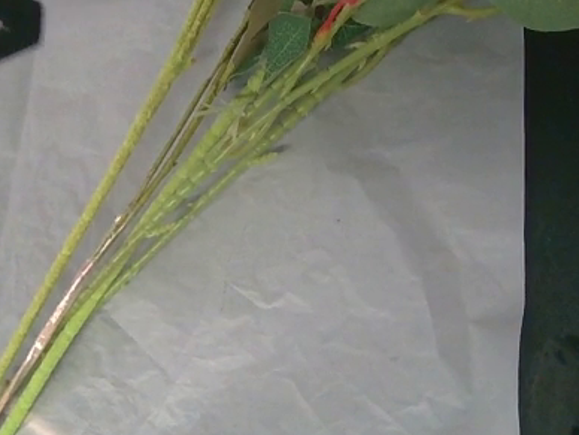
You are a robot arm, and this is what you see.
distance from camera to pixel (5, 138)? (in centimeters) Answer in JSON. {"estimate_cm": 33.5}
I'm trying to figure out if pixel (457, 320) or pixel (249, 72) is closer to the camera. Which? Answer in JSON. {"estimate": "pixel (457, 320)"}
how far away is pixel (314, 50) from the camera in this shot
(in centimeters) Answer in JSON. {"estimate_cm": 23.0}
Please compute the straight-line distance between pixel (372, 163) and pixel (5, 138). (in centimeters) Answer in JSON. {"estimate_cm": 22.1}
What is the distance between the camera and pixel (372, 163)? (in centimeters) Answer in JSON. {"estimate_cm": 25.8}
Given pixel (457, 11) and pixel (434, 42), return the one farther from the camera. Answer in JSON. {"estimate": "pixel (434, 42)"}
